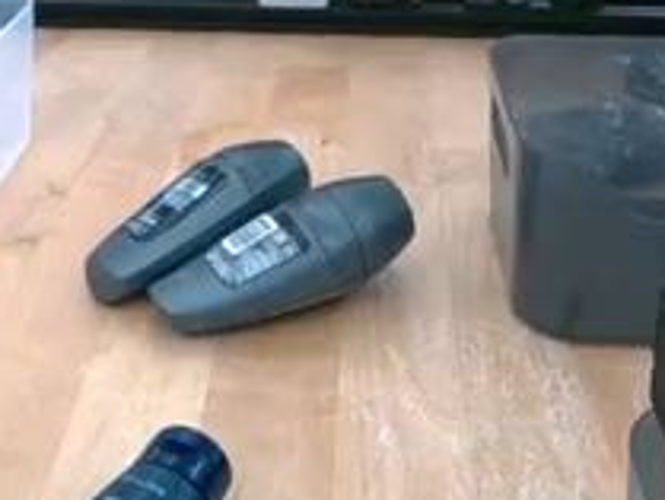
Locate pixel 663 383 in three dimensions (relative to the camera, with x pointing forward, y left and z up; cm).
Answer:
(11.1, -3.3, -1.3)

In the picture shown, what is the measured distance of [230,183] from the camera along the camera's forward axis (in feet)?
1.431

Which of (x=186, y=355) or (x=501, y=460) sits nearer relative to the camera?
(x=501, y=460)

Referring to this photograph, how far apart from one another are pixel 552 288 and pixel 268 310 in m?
0.110

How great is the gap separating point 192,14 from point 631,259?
0.445 metres

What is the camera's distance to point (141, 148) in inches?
22.65

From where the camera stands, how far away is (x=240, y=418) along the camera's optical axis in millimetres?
378

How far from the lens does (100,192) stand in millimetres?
527

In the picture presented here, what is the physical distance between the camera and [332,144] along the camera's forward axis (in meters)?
0.587

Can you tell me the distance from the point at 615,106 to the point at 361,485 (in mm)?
243

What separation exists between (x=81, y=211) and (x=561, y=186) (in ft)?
0.784

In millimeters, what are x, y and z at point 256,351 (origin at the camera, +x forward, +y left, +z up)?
(413, 32, -39)

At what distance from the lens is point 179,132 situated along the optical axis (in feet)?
1.950

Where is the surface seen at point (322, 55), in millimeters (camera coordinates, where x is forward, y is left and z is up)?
(714, 9, 135)

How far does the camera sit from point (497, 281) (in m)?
0.466

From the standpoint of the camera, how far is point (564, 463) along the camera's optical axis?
366mm

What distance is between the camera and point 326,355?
41.3 centimetres

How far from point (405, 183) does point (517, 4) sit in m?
0.277
